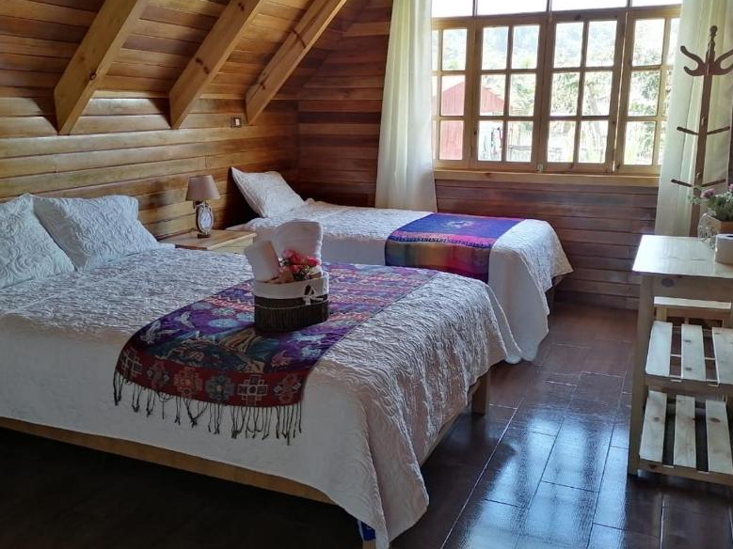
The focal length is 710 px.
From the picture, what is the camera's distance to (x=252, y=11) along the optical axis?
3.81 m

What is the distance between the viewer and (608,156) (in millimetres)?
4758

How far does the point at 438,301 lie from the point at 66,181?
2052mm

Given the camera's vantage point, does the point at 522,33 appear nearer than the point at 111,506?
No

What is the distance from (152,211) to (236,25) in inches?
45.6

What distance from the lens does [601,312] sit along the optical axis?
469cm

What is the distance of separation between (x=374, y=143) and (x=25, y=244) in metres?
2.98

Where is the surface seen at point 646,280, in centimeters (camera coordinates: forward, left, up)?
(249, -98, -2)

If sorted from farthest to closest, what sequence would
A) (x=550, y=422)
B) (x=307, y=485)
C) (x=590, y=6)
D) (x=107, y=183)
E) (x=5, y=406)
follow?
(x=590, y=6)
(x=107, y=183)
(x=550, y=422)
(x=5, y=406)
(x=307, y=485)

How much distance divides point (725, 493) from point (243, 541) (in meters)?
1.69

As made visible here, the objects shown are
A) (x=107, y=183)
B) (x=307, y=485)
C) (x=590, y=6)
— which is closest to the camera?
(x=307, y=485)

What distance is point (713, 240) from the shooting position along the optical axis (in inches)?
111

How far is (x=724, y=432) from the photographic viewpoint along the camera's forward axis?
111 inches

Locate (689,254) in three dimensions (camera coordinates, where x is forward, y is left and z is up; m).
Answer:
(2.72, -1.23, 0.08)

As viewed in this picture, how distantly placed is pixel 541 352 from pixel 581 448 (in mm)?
1146

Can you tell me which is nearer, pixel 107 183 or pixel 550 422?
pixel 550 422

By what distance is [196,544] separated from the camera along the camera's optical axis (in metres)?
2.17

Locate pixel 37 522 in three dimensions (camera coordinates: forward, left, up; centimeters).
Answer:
(227, 108, -81)

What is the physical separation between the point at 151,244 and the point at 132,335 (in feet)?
4.66

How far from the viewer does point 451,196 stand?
5216 mm

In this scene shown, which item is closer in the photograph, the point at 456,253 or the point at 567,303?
the point at 456,253

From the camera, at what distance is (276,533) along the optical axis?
87.9 inches

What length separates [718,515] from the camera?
2.38 meters
